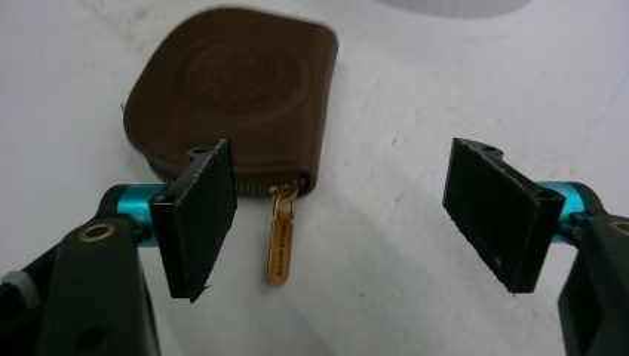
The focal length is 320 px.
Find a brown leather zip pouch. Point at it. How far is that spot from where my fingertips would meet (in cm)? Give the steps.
Where the fingertips would meet: pixel (339, 196), depth ~ 11.2 cm
Brown leather zip pouch: pixel (232, 85), depth ~ 13.8 cm
Ahead = object depth - fingertip depth = 13.8 - 11.2 = 2.6 cm
Right of the fingertips ~ -4.4 cm
Down from the fingertips ~ -4.6 cm
Total distance = sqrt(ahead**2 + right**2 + down**2) = sqrt(2.6**2 + (-4.4)**2 + (-4.6)**2) = 6.9 cm
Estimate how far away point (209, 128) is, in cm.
12.5
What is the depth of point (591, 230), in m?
0.065
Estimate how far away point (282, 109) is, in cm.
13.1
